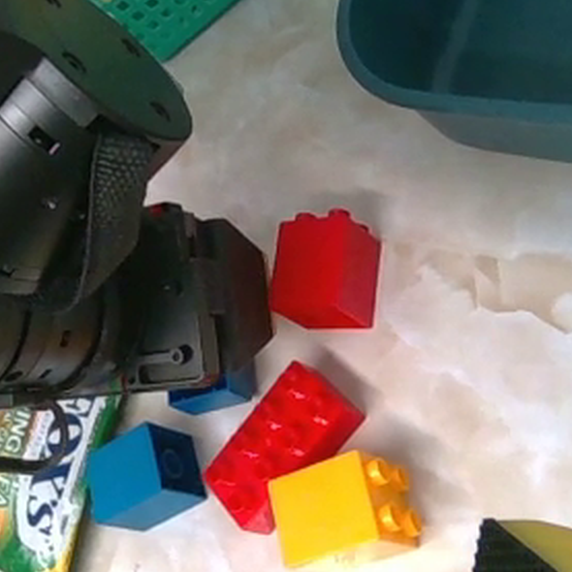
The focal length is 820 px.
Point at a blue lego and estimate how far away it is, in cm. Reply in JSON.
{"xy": [143, 478], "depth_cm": 34.1}
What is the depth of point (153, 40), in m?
0.456
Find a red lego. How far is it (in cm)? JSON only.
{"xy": [298, 426], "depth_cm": 31.6}
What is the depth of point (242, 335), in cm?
30.6
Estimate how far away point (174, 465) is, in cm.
35.1
